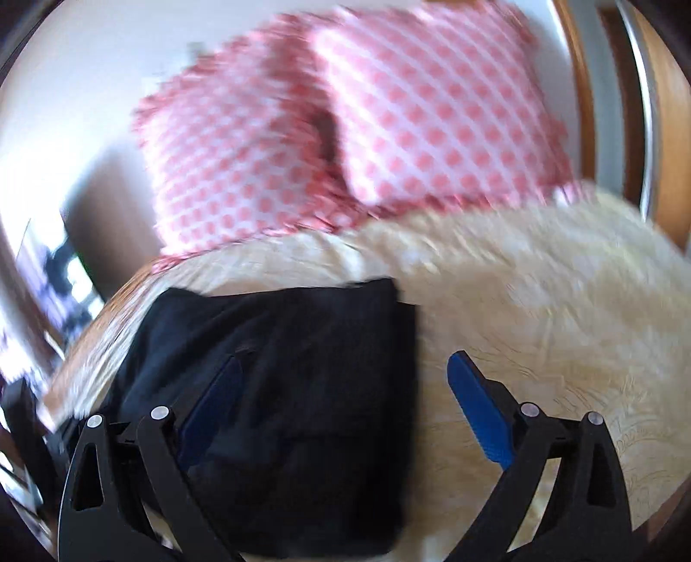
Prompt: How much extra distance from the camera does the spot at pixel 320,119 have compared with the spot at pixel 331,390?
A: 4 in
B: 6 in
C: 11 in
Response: C: 11 in

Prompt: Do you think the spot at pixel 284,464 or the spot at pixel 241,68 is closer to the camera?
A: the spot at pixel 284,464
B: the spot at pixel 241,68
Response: A: the spot at pixel 284,464

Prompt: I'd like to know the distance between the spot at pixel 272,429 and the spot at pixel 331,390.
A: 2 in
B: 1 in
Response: A: 2 in

